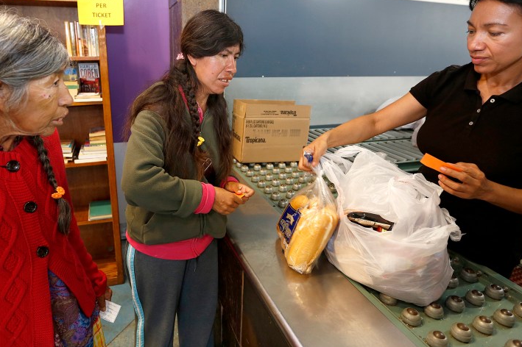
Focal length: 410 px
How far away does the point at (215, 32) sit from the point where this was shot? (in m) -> 1.26 m
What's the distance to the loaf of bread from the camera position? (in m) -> 1.10 m
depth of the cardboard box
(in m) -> 2.05 m
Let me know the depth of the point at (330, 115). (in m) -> 2.90 m
